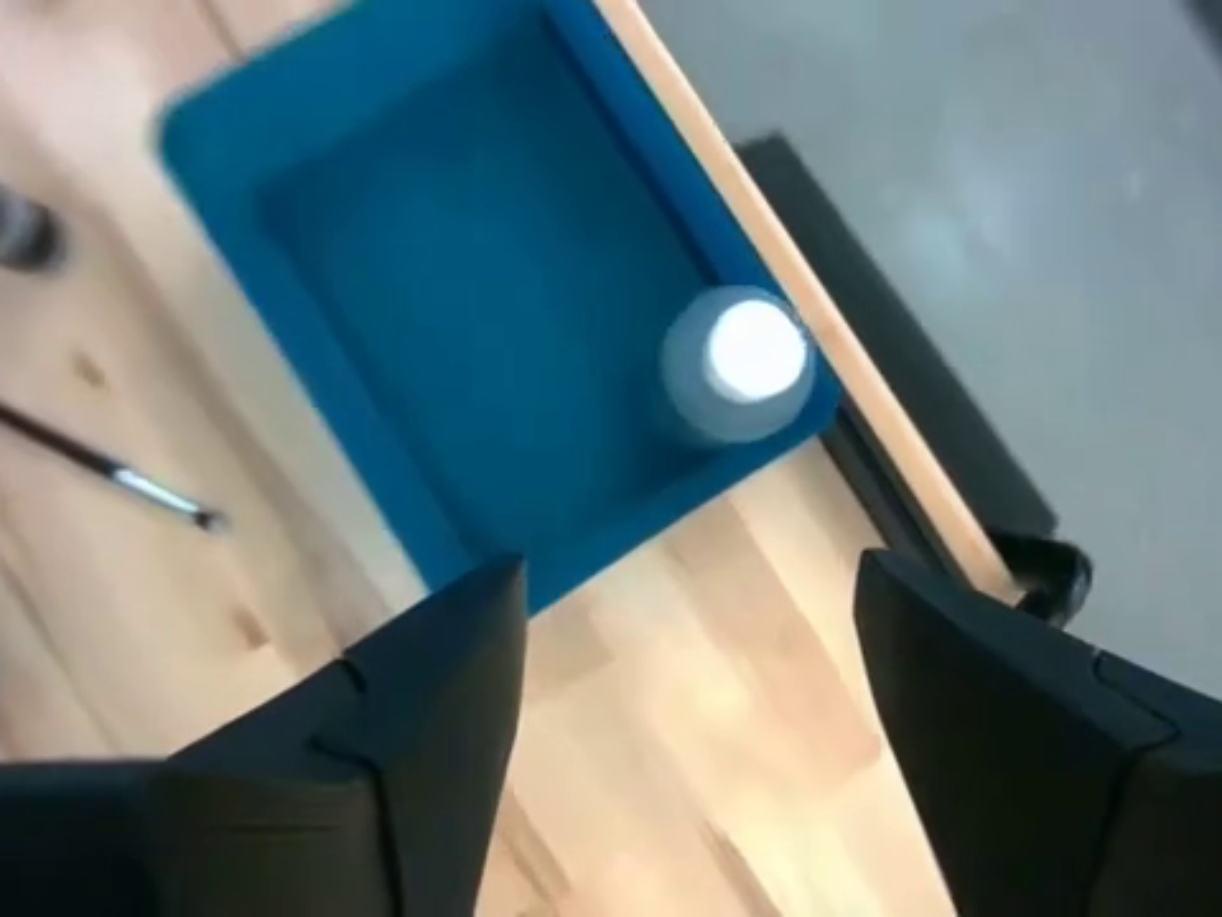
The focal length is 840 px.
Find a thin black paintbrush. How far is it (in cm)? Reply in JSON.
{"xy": [113, 469], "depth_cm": 38.6}
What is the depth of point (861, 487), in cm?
39.6
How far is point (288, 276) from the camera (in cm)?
39.3
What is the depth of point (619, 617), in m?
0.398
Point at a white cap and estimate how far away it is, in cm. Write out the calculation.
Position in the image: (757, 352)
Edge pixels: (716, 390), (790, 317)
Apparent span = √((790 - 716)² + (390 - 317)²) = 104 px
Physical span ≈ 3.0 cm
Distance = focal length · physical span / apparent span = 840 · 3.0 / 104 = 24.2 cm
